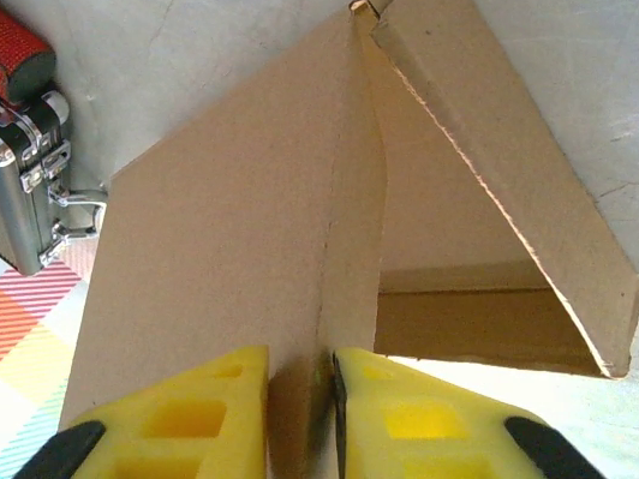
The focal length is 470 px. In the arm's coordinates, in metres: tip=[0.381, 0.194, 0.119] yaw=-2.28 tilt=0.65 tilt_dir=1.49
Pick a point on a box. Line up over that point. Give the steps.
Box: pixel (329, 190)
Spot straight below the gripper: (303, 370)
Offset right in the picture ≈ -0.015 m, ignoring height (the point only appears right of the landing spot because of the viewpoint)
Offset up in the picture ≈ 0.010 m
Picture right, in the arm's axes = (cos(yaw), sin(yaw)) = (cos(-2.28), sin(-2.28)) = (-0.651, -0.759)
Picture up, in the arm's axes = (-sin(yaw), cos(yaw)) = (0.759, -0.651)
Move = offset right * picture right + offset up * picture up = -0.015 * (-0.651, -0.759) + 0.010 * (0.759, -0.651) = (0.017, 0.005) m
Target = tip + move = (0.381, 0.194) + (0.017, 0.005) = (0.398, 0.199) m
Length of the move = sqrt(0.017^2 + 0.005^2) = 0.018 m
Lined up already (within 0.02 m)? 0.018 < 0.02, so yes
